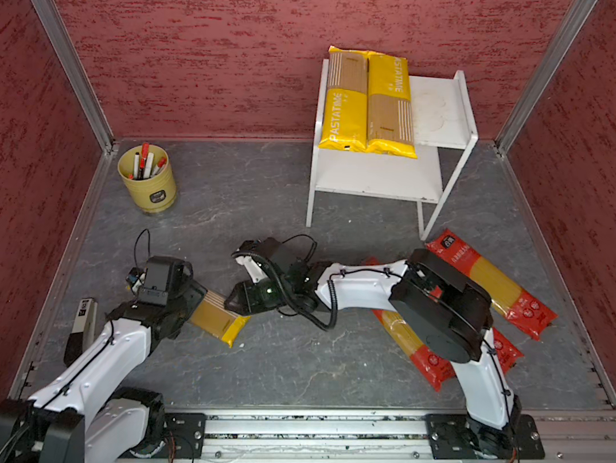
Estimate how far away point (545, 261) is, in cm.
103.4
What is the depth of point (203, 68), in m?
1.064
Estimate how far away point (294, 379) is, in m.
0.820
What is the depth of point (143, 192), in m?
0.973
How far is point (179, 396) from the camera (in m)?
0.801
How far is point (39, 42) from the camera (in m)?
0.943
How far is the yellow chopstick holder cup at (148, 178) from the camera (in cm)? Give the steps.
Edge pixels: (137, 144), (158, 211)
Physical size ≈ 17.1 cm
Apparent size = sqrt((158 - 137)^2 + (211 - 144)^2) = 70 px
Focal length ≈ 420 px
Depth = focal length * physical size / apparent size = 420 * 17.1 / 70 = 102.6 cm
